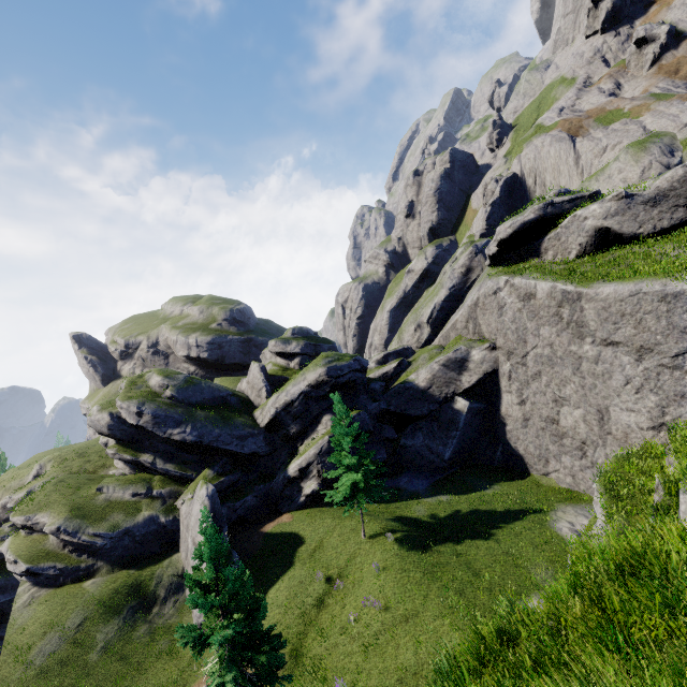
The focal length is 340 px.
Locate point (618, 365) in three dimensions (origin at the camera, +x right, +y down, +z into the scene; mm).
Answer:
(17108, 1367, 21344)

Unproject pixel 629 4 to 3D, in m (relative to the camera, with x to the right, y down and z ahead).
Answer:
(54.50, -64.52, 65.44)

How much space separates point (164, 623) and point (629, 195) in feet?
152

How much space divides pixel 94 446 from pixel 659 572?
168 feet

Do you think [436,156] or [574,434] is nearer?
[574,434]

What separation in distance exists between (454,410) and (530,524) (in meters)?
11.8

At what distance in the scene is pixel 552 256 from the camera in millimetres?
30156

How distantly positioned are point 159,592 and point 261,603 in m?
17.5

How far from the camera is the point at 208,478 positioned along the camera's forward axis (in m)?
31.6

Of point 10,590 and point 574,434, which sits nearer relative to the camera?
point 574,434

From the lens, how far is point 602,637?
567 centimetres

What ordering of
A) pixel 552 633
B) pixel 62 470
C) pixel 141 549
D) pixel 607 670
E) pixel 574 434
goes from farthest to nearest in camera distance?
pixel 62 470, pixel 141 549, pixel 574 434, pixel 552 633, pixel 607 670

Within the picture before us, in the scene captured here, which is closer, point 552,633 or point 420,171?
point 552,633

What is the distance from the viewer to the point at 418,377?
3478 centimetres

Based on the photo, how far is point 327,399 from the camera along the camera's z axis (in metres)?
31.5

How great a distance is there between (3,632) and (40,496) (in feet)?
50.7

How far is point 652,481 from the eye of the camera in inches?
672

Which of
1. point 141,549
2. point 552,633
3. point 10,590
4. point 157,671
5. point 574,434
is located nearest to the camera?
point 552,633

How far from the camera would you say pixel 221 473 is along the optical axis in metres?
32.5

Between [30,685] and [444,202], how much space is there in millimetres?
79857

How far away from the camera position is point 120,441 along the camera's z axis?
35.0 m

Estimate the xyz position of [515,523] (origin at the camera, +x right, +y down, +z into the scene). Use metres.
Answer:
(12.06, 12.59, 24.05)

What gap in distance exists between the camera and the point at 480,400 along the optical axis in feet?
113
